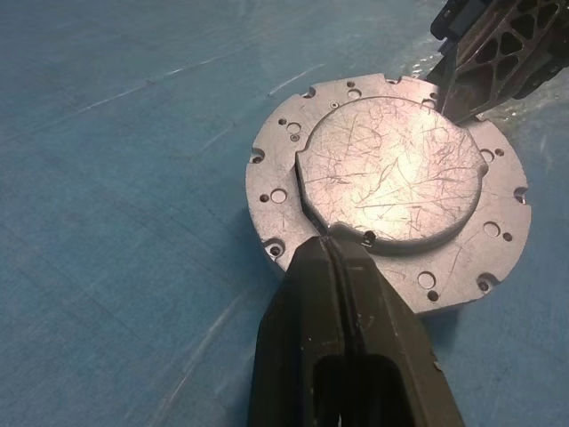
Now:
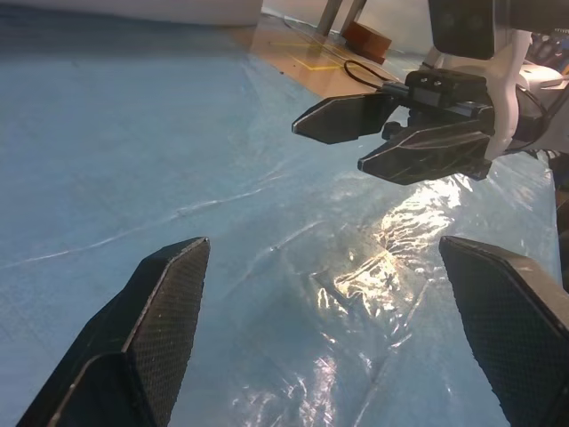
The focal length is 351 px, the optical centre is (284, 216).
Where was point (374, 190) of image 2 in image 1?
[391, 28]
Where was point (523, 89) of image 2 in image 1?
out of view
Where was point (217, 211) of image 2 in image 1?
[192, 73]
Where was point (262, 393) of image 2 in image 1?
hidden
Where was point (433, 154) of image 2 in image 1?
moved
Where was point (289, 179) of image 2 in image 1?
[280, 32]
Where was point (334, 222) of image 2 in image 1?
[340, 63]
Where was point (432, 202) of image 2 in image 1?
hidden
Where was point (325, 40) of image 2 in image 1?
out of view
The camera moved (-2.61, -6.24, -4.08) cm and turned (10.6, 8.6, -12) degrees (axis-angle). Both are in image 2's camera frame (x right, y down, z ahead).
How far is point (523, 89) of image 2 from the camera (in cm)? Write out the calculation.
Match in image 1: out of view, so can't triangulate
Depth ≈ 21.6 cm
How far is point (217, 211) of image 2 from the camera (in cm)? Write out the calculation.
Match in image 1: (192, 73)
Lens distortion: small
With the camera's turn undone = (192, 73) rotated by (-10.6, -8.6, 12) degrees = (166, 119)
Disparity in y = 119 - 211 = -92 px
Pixels from centre = 119 - 216 = -97 px
Depth = (focal length × move down - pixels from centre × move ahead) / disparity = (351 × (-6.24) - (-97) × (-4.08)) / (-92) = (-2190.24 - 395.76) / (-92) = -2586 / (-92) = 28.1 cm
